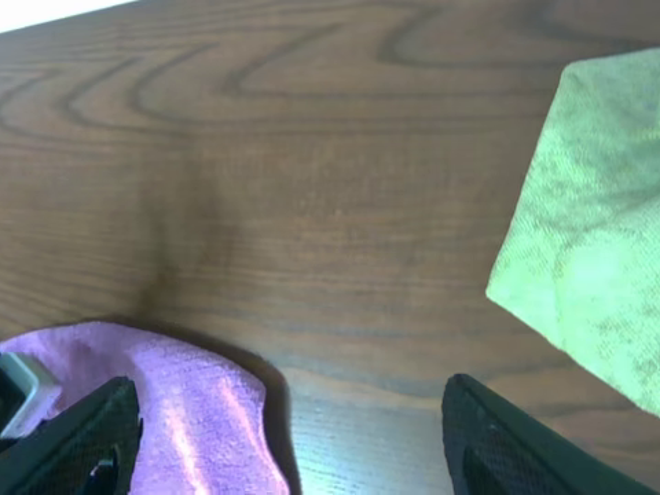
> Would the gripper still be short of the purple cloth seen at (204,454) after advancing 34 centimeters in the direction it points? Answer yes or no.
no
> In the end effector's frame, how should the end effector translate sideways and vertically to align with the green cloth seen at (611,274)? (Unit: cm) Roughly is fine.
17 centimeters to the right, then 4 centimeters down
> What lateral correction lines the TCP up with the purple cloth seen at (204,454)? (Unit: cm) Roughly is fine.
6 centimeters to the left
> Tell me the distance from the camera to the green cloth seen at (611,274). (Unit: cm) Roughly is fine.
23 centimeters
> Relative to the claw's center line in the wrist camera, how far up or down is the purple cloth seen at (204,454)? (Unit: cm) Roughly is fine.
21 centimeters down
